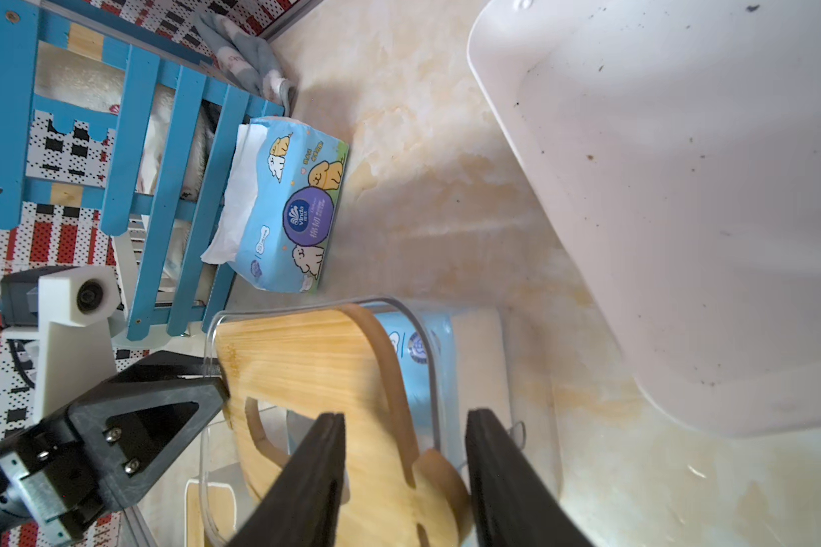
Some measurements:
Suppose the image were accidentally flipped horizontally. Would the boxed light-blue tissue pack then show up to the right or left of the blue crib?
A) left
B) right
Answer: A)
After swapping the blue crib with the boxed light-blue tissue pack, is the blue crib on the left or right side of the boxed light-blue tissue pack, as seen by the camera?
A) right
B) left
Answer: A)
